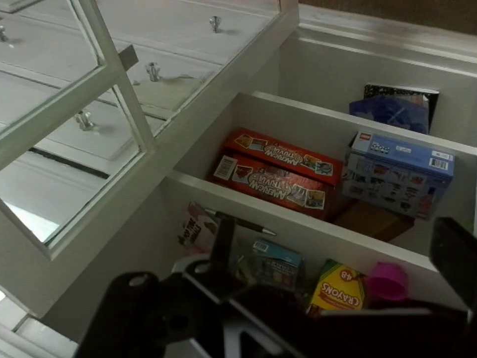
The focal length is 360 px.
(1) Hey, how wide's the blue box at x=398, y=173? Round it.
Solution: 19 centimeters
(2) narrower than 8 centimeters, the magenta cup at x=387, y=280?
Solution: yes
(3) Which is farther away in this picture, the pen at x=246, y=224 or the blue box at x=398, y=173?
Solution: the blue box
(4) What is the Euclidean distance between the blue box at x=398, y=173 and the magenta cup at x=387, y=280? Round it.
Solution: 26 centimeters
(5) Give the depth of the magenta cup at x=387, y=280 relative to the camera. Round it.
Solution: 52 centimeters
